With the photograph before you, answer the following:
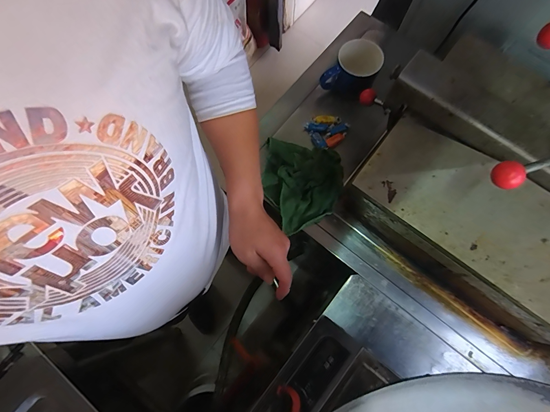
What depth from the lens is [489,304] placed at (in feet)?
1.734

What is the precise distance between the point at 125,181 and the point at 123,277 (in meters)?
0.106

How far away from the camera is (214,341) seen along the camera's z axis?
137.1 centimetres

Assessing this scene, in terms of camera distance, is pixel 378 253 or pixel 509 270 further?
pixel 378 253

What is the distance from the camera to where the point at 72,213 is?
0.204 meters

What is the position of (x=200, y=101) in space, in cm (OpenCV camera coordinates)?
(-9.4, -13.2, 36.9)

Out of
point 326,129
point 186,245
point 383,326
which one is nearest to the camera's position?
point 186,245

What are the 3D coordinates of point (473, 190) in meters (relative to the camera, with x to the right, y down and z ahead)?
(0.314, -0.024, 0.460)

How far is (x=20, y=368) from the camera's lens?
0.577m

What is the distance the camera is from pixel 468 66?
0.492 m

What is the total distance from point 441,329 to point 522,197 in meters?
0.291

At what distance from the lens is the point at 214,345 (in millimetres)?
1365

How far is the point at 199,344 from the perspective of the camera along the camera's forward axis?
4.426ft

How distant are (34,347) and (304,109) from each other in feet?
2.707

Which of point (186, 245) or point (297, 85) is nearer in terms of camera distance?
point (186, 245)

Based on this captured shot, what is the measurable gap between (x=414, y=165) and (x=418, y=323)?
320mm

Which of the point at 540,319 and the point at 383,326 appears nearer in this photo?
the point at 540,319

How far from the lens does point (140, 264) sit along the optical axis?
28.6 cm

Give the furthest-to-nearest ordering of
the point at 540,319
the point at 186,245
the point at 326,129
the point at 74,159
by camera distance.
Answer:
the point at 326,129, the point at 540,319, the point at 186,245, the point at 74,159

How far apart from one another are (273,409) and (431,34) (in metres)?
0.940

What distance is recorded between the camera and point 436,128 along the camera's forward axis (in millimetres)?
499

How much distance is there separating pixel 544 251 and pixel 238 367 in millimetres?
768

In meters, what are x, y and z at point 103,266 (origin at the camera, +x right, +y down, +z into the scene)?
(-0.148, 0.052, 0.250)
